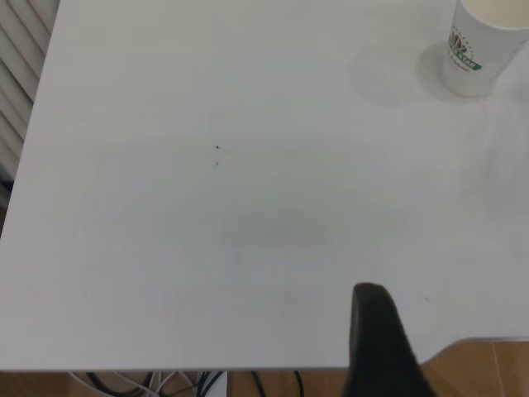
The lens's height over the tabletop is 0.47 metres.
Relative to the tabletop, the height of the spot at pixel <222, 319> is 0.00 metres.
